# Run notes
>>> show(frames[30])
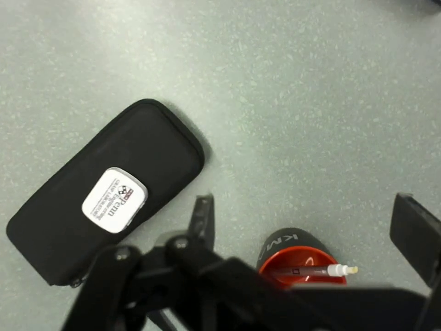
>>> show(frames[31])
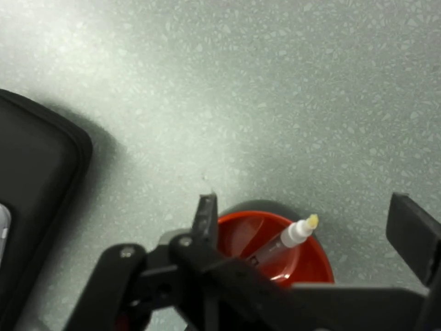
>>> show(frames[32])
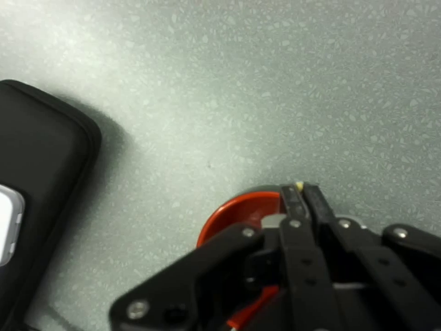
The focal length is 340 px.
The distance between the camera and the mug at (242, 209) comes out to 208 millimetres.
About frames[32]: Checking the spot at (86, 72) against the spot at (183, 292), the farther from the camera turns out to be the spot at (86, 72).
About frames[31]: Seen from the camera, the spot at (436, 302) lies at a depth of 77 millimetres.
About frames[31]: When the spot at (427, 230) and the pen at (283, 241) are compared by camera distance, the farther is the pen at (283, 241).
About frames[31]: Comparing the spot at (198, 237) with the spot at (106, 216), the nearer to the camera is the spot at (198, 237).
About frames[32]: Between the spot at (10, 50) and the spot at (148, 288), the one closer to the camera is the spot at (148, 288).
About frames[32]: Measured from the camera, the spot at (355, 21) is 260 millimetres away.
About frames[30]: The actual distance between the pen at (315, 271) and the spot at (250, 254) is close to 107 millimetres.
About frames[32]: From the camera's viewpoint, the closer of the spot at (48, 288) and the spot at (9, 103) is the spot at (9, 103).
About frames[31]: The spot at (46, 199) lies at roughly 251 millimetres from the camera.
